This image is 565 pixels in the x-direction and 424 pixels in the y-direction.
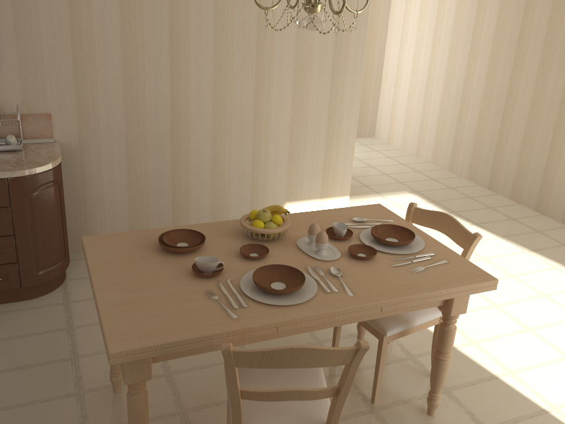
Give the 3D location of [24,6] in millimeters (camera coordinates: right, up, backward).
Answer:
(-1542, 1228, -3305)

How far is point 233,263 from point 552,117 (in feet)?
13.0

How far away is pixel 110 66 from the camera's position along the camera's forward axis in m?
3.63

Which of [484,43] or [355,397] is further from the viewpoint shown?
[484,43]

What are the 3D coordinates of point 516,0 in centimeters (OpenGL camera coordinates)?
(221, 199, -530)

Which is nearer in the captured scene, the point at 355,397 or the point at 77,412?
the point at 77,412

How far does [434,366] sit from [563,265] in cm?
226

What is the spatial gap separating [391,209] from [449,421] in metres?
2.73

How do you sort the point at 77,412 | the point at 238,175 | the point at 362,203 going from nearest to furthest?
the point at 77,412
the point at 238,175
the point at 362,203

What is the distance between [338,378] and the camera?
2.89 m

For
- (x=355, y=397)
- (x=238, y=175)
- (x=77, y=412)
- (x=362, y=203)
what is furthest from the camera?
(x=362, y=203)

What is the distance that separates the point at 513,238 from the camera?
472 centimetres

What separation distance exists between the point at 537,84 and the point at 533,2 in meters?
0.75

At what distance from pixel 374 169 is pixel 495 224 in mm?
1692

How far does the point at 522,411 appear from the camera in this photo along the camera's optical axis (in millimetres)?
2749

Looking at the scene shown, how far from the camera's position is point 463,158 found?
20.3 ft

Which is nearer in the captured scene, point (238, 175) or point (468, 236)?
point (468, 236)

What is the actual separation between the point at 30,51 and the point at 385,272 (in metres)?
2.57

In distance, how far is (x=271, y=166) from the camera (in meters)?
4.38

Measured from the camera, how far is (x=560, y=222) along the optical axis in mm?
5124

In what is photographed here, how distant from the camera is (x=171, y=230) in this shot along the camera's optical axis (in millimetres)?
2499

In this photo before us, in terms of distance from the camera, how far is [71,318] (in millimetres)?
3241

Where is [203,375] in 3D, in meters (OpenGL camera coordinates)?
(-0.40, -0.83, -2.84)
